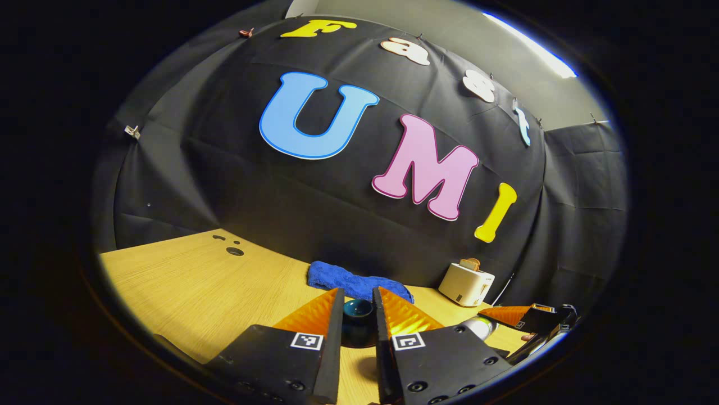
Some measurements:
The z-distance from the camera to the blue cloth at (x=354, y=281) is 51.2 centimetres.
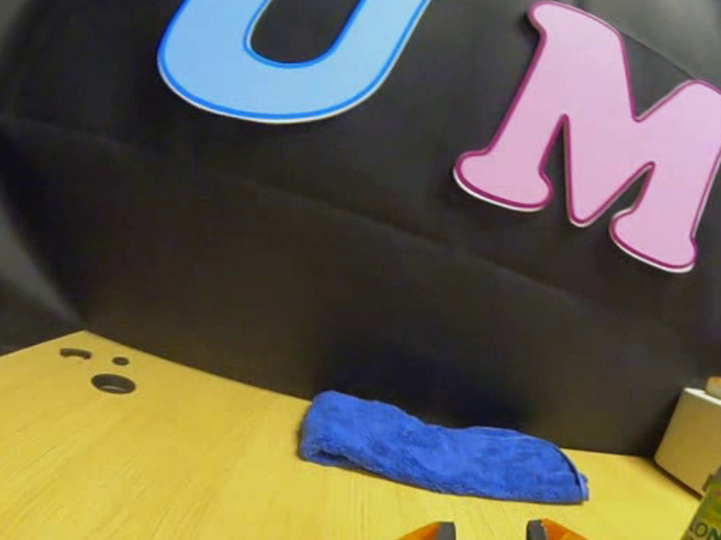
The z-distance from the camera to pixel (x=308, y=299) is 54.2 centimetres.
